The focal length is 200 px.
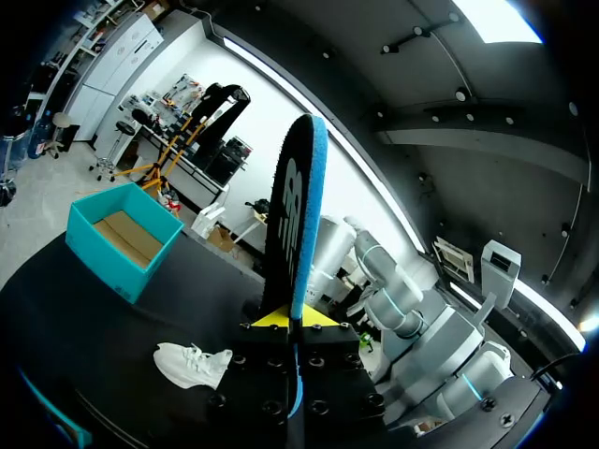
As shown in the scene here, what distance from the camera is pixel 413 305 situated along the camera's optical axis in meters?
0.49

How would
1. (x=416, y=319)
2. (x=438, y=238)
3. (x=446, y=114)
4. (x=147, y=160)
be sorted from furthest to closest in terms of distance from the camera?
(x=438, y=238)
(x=147, y=160)
(x=446, y=114)
(x=416, y=319)

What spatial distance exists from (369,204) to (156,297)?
151.37 inches

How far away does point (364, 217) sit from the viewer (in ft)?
12.52

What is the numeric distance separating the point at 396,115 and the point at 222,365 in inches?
131.57

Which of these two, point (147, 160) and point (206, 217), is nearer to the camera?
point (206, 217)

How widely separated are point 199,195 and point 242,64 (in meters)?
2.39

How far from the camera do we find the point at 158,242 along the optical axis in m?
0.67

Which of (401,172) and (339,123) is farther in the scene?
(401,172)

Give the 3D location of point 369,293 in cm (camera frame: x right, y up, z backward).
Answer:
(101.6, -91.0, -258.8)

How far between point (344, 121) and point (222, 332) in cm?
310.7

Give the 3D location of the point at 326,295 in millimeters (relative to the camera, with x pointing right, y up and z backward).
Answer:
(641, -1489, -4280)

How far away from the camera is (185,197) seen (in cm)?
286.0

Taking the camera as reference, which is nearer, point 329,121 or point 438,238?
point 329,121

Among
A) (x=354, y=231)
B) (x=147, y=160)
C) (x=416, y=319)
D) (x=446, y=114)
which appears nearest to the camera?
(x=354, y=231)

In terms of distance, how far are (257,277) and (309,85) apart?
9.081 ft

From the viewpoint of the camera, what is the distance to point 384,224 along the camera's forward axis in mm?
4013

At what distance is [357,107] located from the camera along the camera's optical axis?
103.30 inches

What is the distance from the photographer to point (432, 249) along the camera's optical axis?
13.282ft

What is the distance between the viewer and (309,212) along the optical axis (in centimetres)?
8.8

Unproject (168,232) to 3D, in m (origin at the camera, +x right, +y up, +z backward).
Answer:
(-0.520, -0.012, -0.677)

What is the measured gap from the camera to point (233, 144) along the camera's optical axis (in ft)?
8.18

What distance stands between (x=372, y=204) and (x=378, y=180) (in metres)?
0.73
